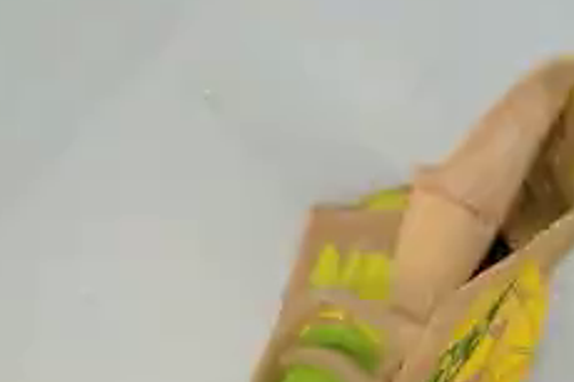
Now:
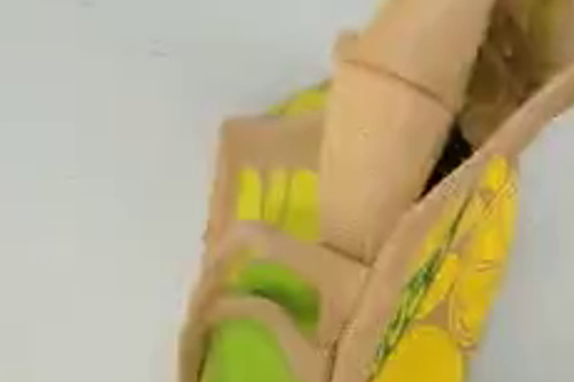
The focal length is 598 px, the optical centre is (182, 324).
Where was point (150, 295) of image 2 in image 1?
[230, 339]
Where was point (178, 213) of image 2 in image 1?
[264, 274]
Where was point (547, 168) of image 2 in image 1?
out of view
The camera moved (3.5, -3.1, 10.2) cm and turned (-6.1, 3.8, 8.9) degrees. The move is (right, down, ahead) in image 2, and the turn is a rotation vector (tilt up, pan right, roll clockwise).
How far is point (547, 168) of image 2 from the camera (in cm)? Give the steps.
Match in image 1: out of view, so can't triangulate
Depth by eye ≈ 44.7 cm
